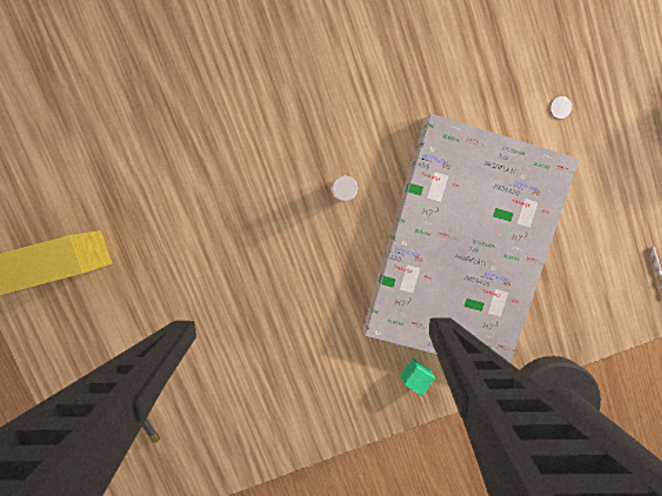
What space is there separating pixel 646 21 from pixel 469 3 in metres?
0.173

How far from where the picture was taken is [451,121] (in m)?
0.376

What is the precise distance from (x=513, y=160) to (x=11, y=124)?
1.516ft

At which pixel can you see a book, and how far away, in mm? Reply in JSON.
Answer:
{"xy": [468, 236], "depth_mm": 389}

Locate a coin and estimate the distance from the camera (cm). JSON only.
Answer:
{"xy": [560, 108], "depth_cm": 39.5}

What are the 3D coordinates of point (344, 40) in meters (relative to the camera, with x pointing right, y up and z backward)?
(0.013, 0.193, -0.386)

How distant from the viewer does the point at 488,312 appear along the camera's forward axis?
39.9 cm

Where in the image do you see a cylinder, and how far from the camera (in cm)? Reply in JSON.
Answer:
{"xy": [344, 188], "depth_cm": 36.0}

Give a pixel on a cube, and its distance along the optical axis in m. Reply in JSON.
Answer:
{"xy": [417, 376], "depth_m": 0.404}

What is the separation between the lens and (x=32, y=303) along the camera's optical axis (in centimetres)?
41.0

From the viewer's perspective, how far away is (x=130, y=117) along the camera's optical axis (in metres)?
0.391

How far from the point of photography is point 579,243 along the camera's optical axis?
414 millimetres

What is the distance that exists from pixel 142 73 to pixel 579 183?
0.431m

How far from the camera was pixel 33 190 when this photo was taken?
1.303 feet

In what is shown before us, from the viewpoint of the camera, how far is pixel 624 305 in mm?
423

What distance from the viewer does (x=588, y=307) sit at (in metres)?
0.423

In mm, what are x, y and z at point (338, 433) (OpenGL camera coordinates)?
(9, -193, -433)

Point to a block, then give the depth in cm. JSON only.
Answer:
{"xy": [35, 265], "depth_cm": 35.5}

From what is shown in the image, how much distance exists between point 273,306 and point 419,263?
0.490 feet
